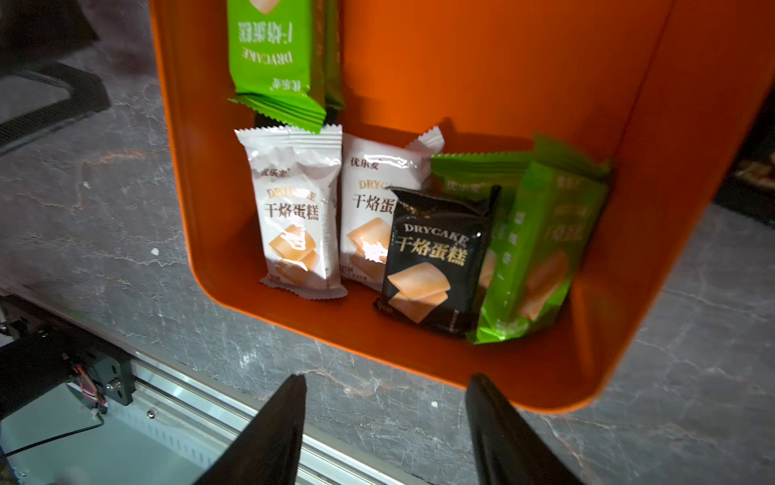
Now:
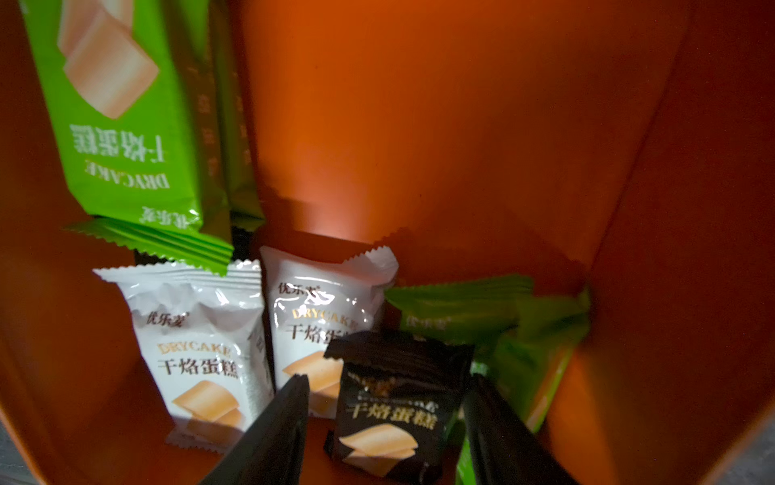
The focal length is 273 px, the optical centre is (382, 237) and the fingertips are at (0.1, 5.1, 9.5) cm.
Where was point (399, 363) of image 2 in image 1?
[440, 197]
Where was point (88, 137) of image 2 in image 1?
[247, 30]
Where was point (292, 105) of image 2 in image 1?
[372, 19]
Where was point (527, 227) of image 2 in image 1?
[553, 111]
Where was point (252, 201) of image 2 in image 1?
[338, 93]
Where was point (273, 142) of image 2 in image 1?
[356, 50]
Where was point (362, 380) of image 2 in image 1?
[410, 206]
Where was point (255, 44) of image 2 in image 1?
out of view
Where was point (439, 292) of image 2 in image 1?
[475, 161]
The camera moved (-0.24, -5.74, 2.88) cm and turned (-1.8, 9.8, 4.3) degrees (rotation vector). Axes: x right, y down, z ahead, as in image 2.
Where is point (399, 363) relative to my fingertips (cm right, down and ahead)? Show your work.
In image 1: (440, 197)
Lens distortion: small
Corrected for the turn = (440, 197) rotated by (1.8, -9.8, -4.3) degrees = (389, 187)
Shift in y = 187 - 363 = -176 px
Pixels from centre = 187 - 237 = -50 px
Depth = (focal length * move down - pixels from centre * move ahead) / shift = (273 * (-5.74) - (-50) * 2.88) / (-176) = (-1567.02 - (-144)) / (-176) = -1423.02 / (-176) = 8.1 cm
Right of the camera ≈ 0.5 cm
Down from the camera ≈ 3.5 cm
From the fingertips = (right, down, depth) - fingertips = (0.5, 3.5, 8.1) - (0.1, 5.1, 9.5) = (0.4, -1.6, -1.4) cm
Is that point where the fingertips would close? no
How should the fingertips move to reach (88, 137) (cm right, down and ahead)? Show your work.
In image 1: (247, 30)
Lens distortion: small, but non-square pixels can throw off triangulation
Estimated depth ≈ 7.7 cm
Right of the camera ≈ -8.3 cm
Down from the camera ≈ -2.6 cm
From the fingertips = (right, down, depth) - fingertips = (-8.3, -2.6, 7.7) - (0.1, 5.1, 9.5) = (-8.4, -7.7, -1.8) cm
Is that point where the fingertips would close? no
